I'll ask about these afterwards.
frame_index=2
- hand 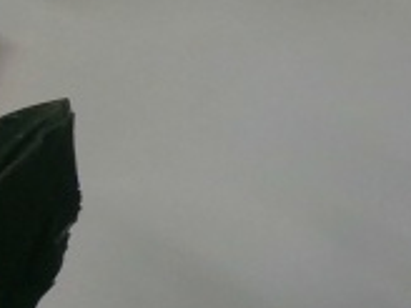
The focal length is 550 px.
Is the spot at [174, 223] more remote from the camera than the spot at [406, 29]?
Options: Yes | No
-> No
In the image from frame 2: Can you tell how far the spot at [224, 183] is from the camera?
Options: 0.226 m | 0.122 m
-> 0.226 m
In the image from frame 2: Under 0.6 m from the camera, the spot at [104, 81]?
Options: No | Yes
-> Yes
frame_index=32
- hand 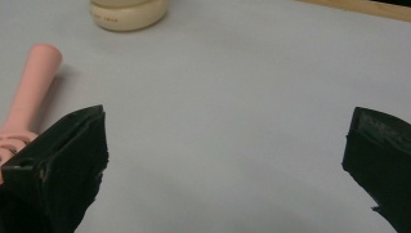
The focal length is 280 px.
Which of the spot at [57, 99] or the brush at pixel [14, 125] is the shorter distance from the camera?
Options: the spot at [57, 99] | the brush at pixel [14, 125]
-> the brush at pixel [14, 125]
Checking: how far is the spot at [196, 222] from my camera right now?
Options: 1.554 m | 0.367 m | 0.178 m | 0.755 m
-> 0.178 m
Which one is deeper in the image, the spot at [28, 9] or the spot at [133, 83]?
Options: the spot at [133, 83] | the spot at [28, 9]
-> the spot at [28, 9]
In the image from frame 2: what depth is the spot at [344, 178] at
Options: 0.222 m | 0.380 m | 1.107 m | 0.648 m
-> 0.222 m
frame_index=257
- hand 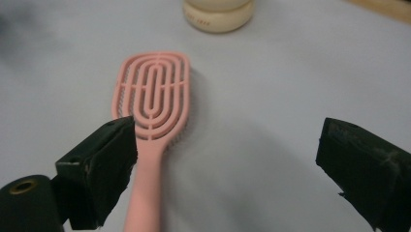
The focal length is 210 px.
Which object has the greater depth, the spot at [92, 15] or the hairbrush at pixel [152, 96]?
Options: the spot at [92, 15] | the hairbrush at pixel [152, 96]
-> the spot at [92, 15]
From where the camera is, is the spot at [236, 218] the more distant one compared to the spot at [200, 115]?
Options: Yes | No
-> No
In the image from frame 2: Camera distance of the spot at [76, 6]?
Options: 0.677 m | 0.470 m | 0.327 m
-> 0.327 m
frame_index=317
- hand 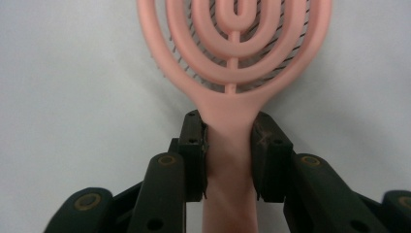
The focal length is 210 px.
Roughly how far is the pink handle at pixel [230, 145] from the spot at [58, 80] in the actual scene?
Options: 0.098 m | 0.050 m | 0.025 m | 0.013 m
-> 0.098 m
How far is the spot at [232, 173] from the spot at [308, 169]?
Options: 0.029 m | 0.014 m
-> 0.029 m
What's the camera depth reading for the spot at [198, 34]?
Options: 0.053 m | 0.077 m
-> 0.077 m
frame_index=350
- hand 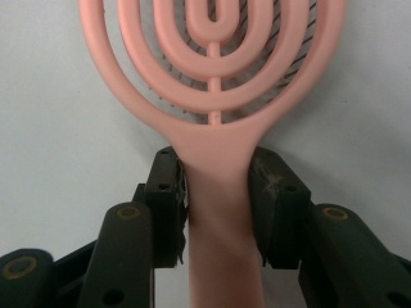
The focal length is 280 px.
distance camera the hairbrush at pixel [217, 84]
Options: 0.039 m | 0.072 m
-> 0.072 m
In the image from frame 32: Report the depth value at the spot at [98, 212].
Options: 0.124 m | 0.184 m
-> 0.184 m
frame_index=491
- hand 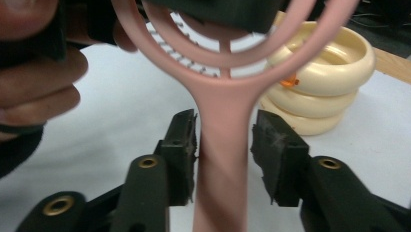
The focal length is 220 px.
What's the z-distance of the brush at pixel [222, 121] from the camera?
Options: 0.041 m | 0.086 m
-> 0.086 m
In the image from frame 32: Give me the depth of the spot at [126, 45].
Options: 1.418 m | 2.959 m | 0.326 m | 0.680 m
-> 0.326 m
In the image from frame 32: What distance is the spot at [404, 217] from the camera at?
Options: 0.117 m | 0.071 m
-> 0.071 m
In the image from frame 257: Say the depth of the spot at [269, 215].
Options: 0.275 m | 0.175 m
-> 0.175 m
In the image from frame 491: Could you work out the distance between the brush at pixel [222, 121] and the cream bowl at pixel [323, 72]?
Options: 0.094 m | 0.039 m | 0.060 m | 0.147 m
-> 0.147 m
